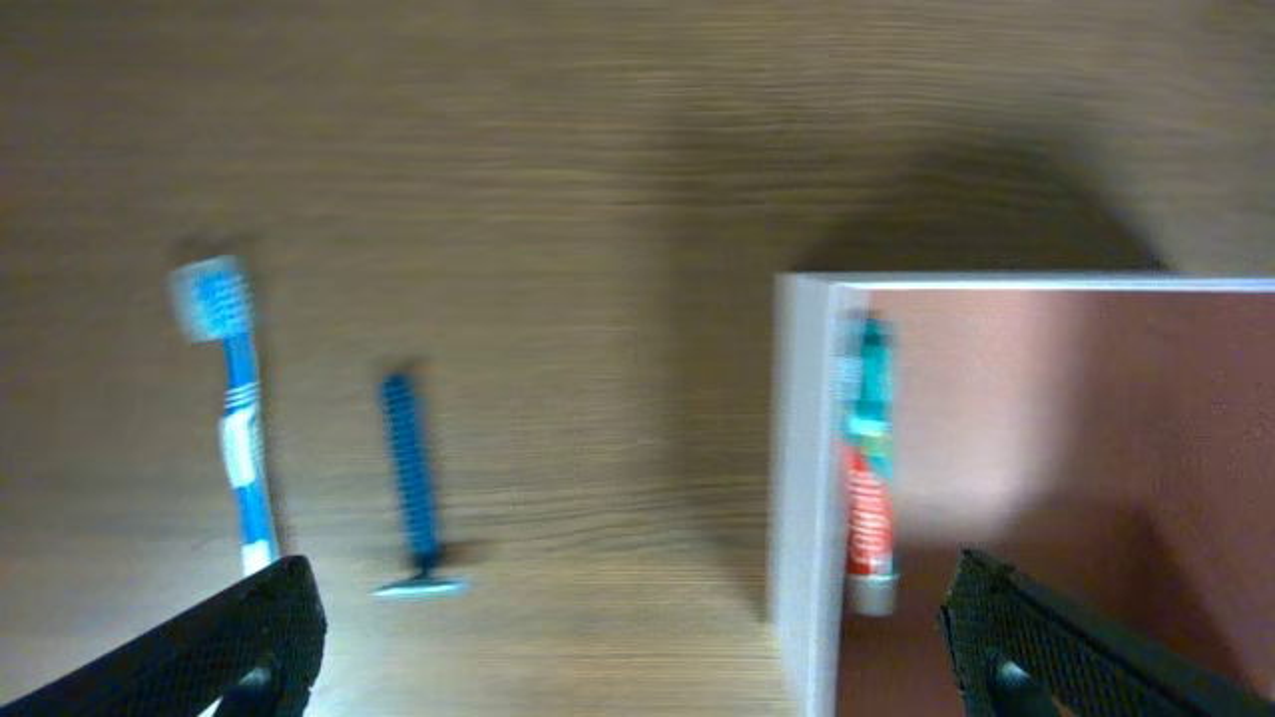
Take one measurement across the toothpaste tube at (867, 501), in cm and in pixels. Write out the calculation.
True span ≈ 14.6 cm
Edge pixels: (863, 325), (871, 614)
Span in the image = sqrt((871 - 863)^2 + (614 - 325)^2) = 289 px
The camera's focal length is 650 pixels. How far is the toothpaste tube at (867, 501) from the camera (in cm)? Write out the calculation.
Distance = focal length * true span / span in the image = 650 * 14.6 / 289 = 32.8 cm
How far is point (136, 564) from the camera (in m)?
0.338
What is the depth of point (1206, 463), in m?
0.294
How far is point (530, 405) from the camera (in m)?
0.322
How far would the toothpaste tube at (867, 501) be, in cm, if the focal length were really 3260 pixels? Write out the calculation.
Distance = focal length * true span / span in the image = 3260 * 14.6 / 289 = 164.7 cm
